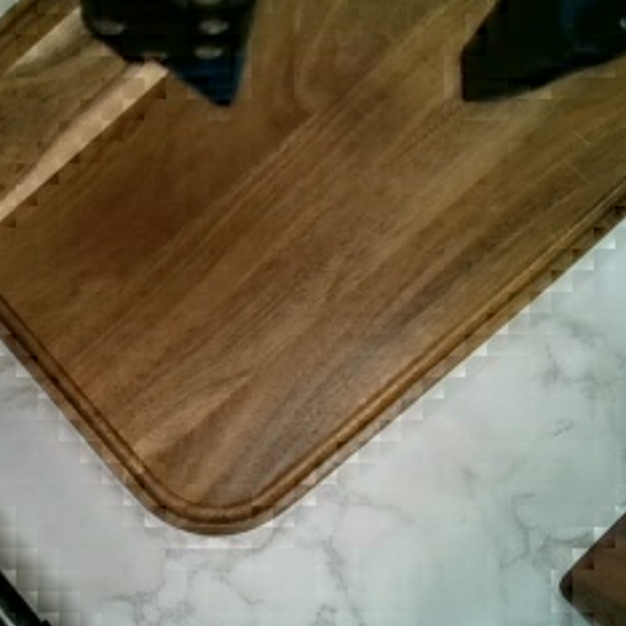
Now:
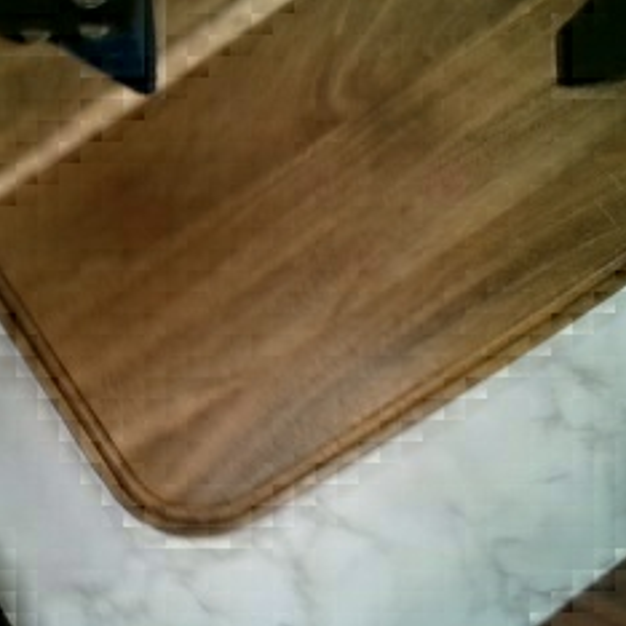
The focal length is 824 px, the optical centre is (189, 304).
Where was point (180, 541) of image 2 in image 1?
[212, 539]
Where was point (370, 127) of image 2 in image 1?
[339, 117]
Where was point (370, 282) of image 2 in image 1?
[359, 266]
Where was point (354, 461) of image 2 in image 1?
[368, 440]
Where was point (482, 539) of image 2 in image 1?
[499, 497]
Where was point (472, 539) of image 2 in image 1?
[489, 498]
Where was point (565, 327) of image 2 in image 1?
[552, 284]
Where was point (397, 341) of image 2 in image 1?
[392, 319]
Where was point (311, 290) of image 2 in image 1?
[303, 281]
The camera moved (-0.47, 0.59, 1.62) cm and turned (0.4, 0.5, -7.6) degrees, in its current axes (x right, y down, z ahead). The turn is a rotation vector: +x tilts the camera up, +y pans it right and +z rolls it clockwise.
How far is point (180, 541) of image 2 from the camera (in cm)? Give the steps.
Match in image 1: (212, 539)
Lens distortion: small
With the camera's turn undone = (212, 539) rotated by (-0.4, -0.5, 7.6) degrees = (173, 546)
Disparity in x = 173 − 180 = -7 px, too small to triangulate
Depth ≈ 43.1 cm
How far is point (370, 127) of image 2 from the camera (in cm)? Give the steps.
Match in image 1: (339, 117)
Lens distortion: small
With the camera's turn undone = (339, 117) rotated by (-0.4, -0.5, 7.6) degrees = (354, 144)
Disparity in y = 144 − 127 = 17 px
Pixels from centre = 144 − 304 = -160 px
Depth = (focal length × move down − pixels from centre × move ahead) / disparity = (824 × 0.59 − (-160) × 1.62) / 17 = (486.16 − (-259.2)) / 17 = 745.36 / 17 = 43.8 cm
